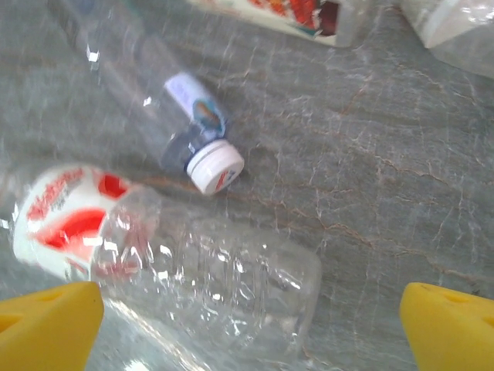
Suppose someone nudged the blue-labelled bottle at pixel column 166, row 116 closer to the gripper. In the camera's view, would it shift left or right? Right.
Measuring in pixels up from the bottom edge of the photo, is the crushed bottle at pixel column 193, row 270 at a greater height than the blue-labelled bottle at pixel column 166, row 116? No.
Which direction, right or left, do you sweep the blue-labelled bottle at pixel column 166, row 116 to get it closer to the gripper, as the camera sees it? Right.
